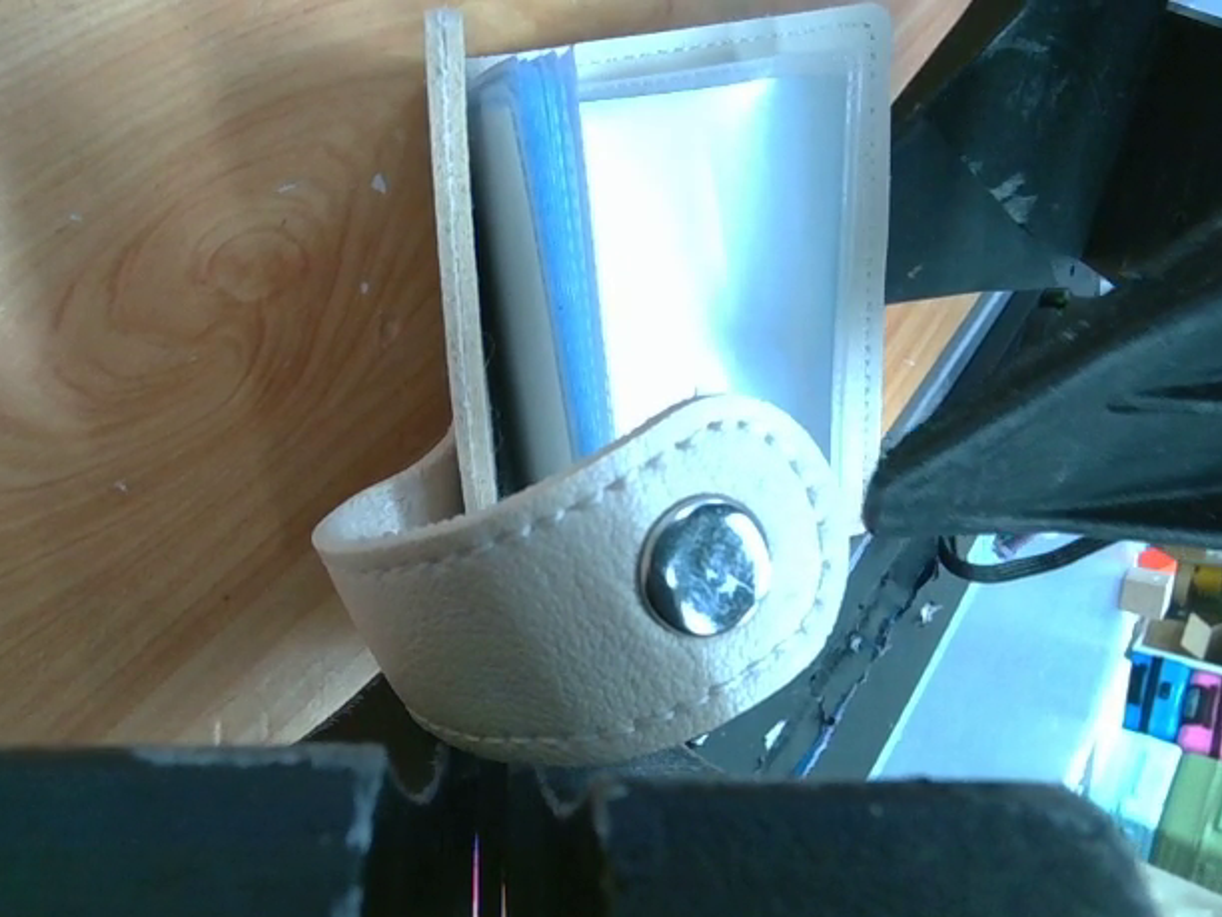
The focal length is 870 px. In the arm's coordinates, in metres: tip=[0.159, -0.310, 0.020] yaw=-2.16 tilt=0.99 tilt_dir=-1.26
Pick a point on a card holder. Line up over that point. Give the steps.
Card holder: at (578, 628)
Going straight down, the gripper lands at: (446, 573)
Gap right in the image ≈ -0.046 m (measured parallel to the ground, though from here the point appears right of the landing spot)
Gap up in the image ≈ 0.018 m (measured parallel to the ground, though from here the point appears below the landing spot)
Image right, in the arm's axes = (cos(yaw), sin(yaw)) = (cos(-2.16), sin(-2.16)) = (-0.556, -0.831)
Image up, in the arm's axes = (-sin(yaw), cos(yaw)) = (0.831, -0.556)
Move = gap right × image right + gap up × image up = -0.046 × (-0.556, -0.831) + 0.018 × (0.831, -0.556) = (0.041, 0.028) m
Goal = tip + move = (0.159, -0.310) + (0.041, 0.028) = (0.200, -0.282) m
Distance to move = √(0.041² + 0.028²) = 0.050 m
Already lined up (within 0.02 m)? 0.050 ≥ 0.02, so no
